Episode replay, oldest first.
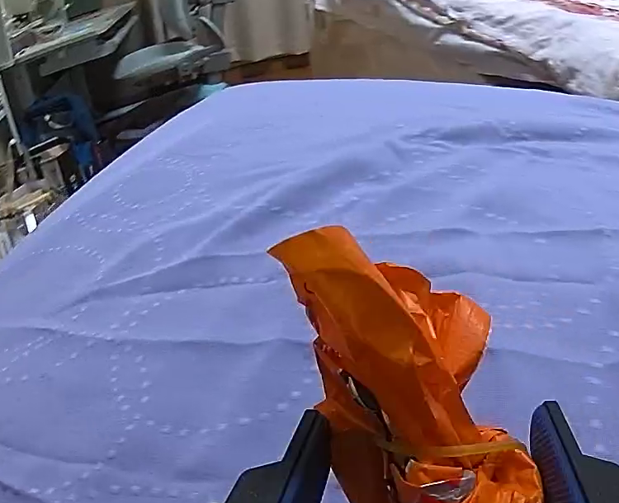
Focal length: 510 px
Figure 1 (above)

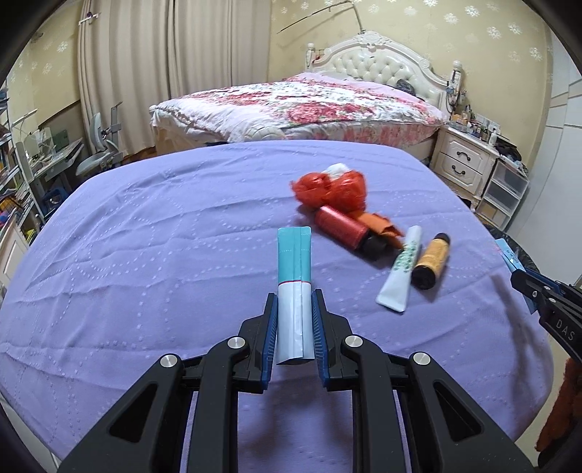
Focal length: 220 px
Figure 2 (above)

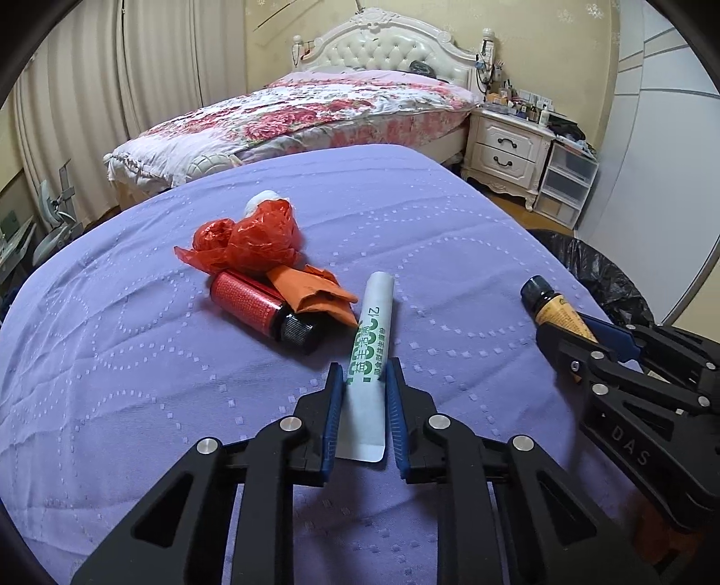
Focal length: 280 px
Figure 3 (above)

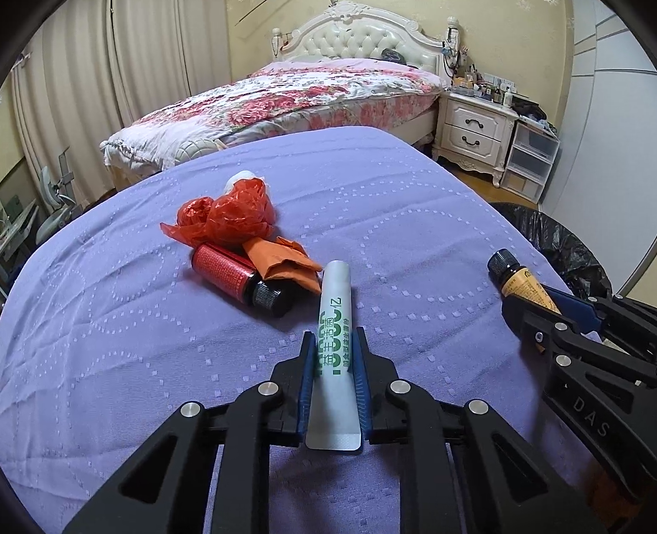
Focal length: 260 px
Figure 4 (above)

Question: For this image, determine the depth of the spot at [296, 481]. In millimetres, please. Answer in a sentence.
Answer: It's 81 mm away.

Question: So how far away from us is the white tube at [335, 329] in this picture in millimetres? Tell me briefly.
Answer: Roughly 117 mm.

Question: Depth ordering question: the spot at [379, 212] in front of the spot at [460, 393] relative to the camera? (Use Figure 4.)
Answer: no

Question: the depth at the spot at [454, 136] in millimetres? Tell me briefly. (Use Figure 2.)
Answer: Close to 1241 mm.

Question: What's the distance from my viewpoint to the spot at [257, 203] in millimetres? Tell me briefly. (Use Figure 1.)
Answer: Roughly 305 mm from the viewpoint.

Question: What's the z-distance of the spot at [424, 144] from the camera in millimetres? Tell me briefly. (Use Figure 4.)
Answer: 1551 mm.

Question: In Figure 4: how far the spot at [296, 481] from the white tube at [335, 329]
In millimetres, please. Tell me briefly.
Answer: Around 75 mm, point to point.

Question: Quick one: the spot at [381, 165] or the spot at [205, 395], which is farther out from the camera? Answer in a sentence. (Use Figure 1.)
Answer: The more distant is the spot at [381, 165].

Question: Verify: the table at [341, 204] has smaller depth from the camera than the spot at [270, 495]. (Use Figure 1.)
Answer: no

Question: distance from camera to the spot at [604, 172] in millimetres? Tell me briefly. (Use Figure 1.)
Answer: 295 mm or so.

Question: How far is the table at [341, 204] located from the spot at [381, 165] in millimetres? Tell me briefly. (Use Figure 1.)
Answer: Best guess: 48 mm.

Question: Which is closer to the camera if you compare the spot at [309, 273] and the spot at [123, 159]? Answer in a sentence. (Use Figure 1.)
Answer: Pretty sure it's the spot at [309, 273].

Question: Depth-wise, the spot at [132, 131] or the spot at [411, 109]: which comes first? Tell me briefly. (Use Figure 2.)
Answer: Looks like the spot at [411, 109].

